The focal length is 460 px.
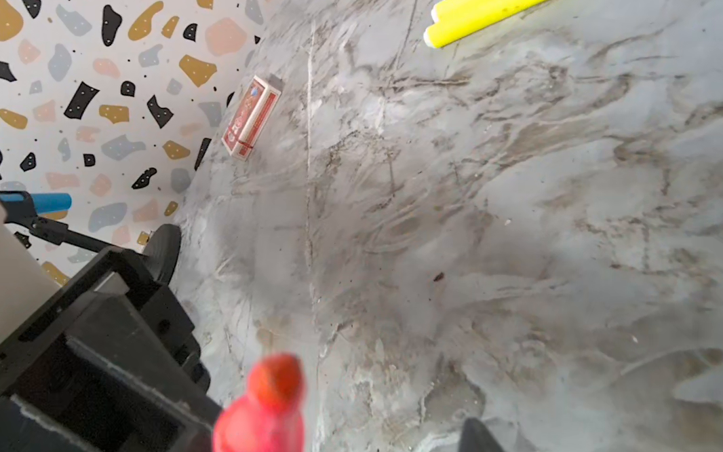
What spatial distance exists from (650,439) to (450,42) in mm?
242

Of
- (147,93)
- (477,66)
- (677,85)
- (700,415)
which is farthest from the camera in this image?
(147,93)

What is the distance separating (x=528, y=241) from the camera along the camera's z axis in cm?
23.1

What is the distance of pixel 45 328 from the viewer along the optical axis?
0.509 ft

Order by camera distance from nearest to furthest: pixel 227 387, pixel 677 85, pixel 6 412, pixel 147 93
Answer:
pixel 6 412, pixel 677 85, pixel 227 387, pixel 147 93

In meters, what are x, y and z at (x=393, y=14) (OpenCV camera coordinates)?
(0.027, -0.173, 0.386)

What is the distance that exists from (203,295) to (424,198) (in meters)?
0.310

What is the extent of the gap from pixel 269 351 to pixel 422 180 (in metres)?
0.179

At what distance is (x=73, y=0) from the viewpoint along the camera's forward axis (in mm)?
568

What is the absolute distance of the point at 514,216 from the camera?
240 mm

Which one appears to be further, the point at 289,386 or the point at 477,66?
the point at 477,66

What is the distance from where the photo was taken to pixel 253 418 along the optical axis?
0.081 meters

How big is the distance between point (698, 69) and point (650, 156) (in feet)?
0.127

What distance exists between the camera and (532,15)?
0.883 ft

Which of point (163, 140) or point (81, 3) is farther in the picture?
point (163, 140)

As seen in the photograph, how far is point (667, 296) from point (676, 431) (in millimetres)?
43

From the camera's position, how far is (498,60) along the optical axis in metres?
0.279

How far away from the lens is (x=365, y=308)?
302mm

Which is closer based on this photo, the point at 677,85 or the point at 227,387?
the point at 677,85

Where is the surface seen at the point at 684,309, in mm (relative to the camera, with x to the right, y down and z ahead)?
(117, 28, 177)

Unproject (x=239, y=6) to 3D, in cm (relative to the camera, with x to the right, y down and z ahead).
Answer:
(-18.9, -31.7, 66.8)

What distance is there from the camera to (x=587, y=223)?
0.212 meters

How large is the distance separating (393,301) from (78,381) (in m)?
0.175
